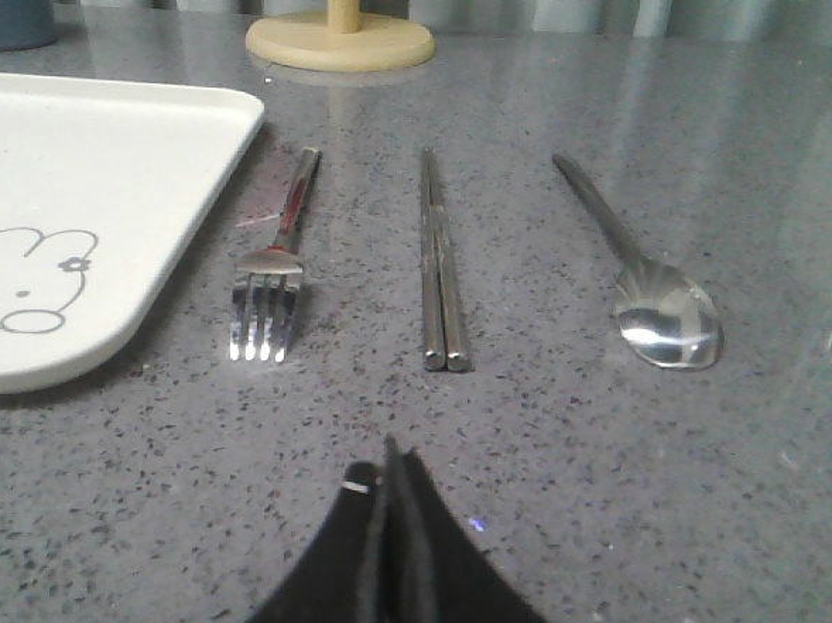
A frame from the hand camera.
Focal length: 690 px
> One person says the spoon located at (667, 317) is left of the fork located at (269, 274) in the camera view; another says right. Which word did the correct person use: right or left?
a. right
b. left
a
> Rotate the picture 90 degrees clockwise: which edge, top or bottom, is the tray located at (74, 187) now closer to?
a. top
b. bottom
a
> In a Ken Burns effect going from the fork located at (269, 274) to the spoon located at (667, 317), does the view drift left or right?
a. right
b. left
a
